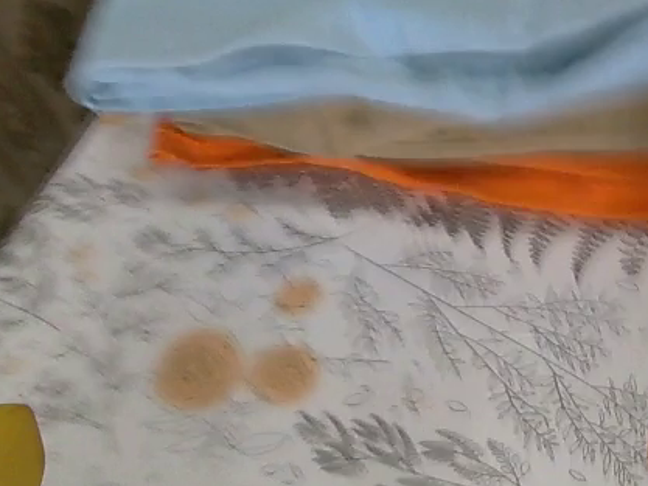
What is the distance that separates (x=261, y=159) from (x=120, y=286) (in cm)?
9.8

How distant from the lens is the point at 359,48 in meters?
0.23

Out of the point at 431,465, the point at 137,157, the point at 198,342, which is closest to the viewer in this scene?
the point at 431,465

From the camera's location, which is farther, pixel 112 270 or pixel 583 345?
pixel 112 270

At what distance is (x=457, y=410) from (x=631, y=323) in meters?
0.08

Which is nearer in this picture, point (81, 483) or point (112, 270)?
point (81, 483)

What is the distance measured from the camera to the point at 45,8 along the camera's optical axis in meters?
0.45

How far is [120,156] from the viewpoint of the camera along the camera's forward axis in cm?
38.3

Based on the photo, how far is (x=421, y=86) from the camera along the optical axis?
22.8 cm

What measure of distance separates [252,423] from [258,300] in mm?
61

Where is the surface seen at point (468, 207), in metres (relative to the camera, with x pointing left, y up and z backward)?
(-0.072, 0.018, -0.302)

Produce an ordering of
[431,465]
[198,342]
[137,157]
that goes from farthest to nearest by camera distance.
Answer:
[137,157]
[198,342]
[431,465]

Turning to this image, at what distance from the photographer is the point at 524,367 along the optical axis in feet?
0.81

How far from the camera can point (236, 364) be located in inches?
10.70

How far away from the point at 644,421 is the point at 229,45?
21.5 cm

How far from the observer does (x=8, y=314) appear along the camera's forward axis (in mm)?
314

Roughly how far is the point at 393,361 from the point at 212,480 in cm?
8.7

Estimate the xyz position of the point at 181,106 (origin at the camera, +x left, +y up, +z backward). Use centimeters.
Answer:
(6.2, 6.0, -26.1)

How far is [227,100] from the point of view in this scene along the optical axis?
25.6 cm

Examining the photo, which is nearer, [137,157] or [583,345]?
[583,345]

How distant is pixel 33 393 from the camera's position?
28.1 cm

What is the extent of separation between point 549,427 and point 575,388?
0.02m

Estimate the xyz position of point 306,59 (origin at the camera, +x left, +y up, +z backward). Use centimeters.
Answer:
(0.7, 7.3, -23.7)
